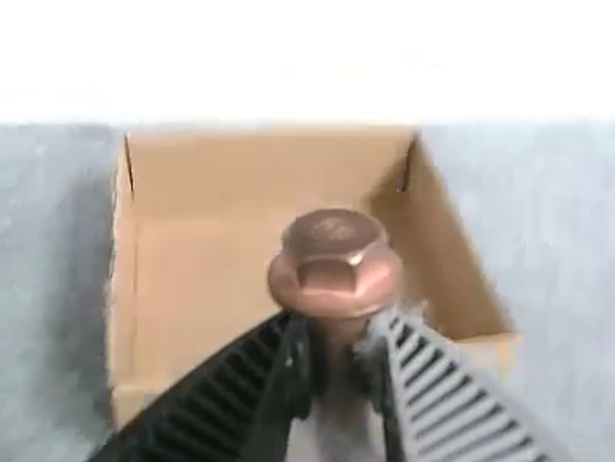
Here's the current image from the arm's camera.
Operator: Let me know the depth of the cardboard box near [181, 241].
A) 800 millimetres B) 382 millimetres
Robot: B)
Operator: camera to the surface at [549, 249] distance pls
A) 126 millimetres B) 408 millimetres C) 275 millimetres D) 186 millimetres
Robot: B)
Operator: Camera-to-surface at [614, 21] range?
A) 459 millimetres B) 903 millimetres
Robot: A)
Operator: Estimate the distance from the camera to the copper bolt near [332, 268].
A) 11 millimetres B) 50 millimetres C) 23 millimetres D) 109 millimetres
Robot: D)
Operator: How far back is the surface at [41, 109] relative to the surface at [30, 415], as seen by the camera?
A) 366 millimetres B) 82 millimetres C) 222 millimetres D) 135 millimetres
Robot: D)
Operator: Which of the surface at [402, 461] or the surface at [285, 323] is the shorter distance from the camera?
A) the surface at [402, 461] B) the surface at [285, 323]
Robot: A)
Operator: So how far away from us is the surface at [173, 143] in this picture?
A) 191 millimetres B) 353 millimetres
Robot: B)
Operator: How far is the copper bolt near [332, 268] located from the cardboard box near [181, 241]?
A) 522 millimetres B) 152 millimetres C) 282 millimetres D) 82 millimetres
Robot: C)
